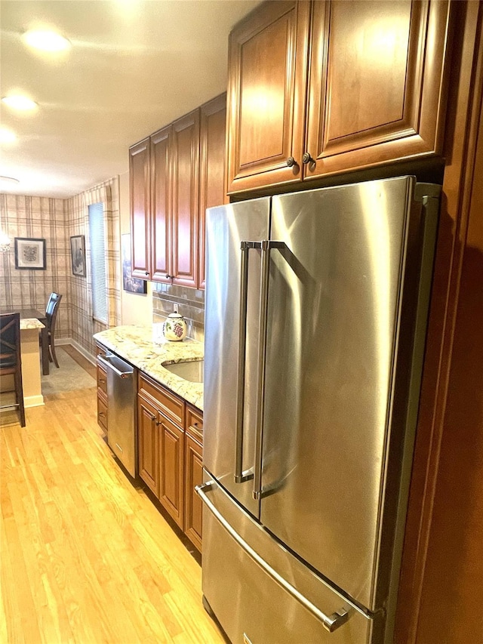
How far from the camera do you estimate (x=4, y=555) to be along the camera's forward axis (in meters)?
2.10

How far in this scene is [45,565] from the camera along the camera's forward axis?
2.04m

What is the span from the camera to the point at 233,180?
157cm

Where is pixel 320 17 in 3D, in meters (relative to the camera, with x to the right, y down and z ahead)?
(0.23, -0.88, 1.13)

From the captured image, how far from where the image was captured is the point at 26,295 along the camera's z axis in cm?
617

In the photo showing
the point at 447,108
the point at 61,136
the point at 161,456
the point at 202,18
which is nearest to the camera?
the point at 447,108

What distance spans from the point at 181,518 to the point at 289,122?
194 cm

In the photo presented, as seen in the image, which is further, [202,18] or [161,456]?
[161,456]

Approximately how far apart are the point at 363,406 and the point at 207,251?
34.0 inches

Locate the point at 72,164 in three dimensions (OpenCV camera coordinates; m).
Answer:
(-1.65, -1.52, 3.80)

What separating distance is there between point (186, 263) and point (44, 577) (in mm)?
1815

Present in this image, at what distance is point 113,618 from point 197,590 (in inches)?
15.3

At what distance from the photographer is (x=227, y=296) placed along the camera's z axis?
1413 millimetres

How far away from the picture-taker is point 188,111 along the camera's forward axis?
2285 millimetres

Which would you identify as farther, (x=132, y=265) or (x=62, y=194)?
(x=62, y=194)

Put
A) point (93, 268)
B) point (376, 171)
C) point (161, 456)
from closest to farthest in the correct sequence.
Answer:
point (376, 171) → point (161, 456) → point (93, 268)

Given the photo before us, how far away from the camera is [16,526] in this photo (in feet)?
7.59

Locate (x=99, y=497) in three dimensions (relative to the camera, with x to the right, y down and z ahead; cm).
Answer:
(-94, 117, 259)

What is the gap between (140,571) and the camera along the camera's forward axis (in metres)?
2.00

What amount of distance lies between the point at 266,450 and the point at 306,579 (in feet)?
1.27

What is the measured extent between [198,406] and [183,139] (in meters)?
1.62

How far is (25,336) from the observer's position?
12.7 ft

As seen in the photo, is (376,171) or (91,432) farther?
(91,432)
